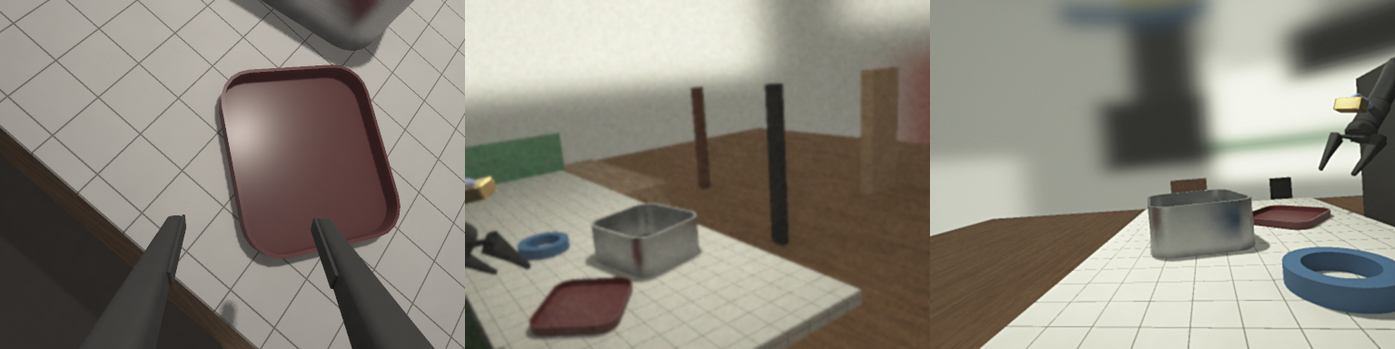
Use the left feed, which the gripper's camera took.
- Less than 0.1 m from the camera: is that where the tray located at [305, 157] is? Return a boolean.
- false
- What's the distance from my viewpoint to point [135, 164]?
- approximately 0.21 m
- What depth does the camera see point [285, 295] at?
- approximately 0.22 m
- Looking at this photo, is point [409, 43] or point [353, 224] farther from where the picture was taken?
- point [409, 43]
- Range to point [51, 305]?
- approximately 0.35 m
